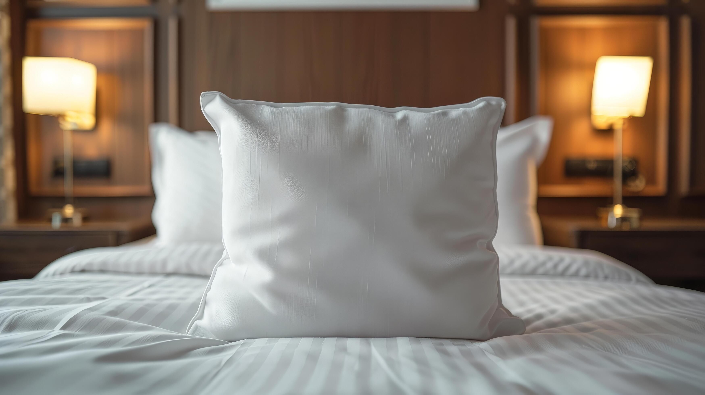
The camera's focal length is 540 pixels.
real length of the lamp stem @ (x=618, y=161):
1 foot.
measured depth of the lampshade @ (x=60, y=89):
6 feet.
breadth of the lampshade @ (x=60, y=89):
1 foot.
